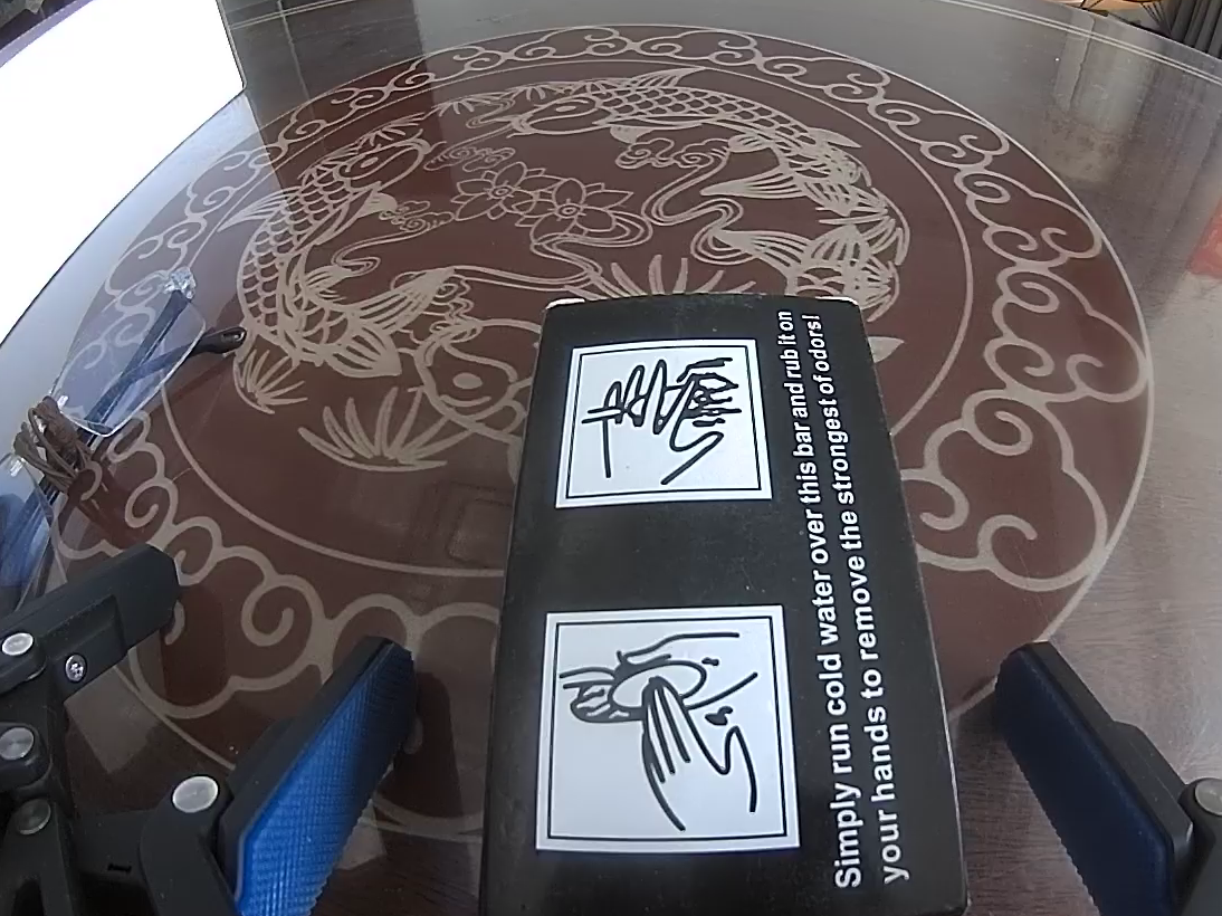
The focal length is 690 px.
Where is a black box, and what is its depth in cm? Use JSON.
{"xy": [724, 737], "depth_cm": 7.4}
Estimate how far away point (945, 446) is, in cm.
14.0
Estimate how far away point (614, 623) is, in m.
0.083
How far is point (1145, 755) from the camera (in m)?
0.069
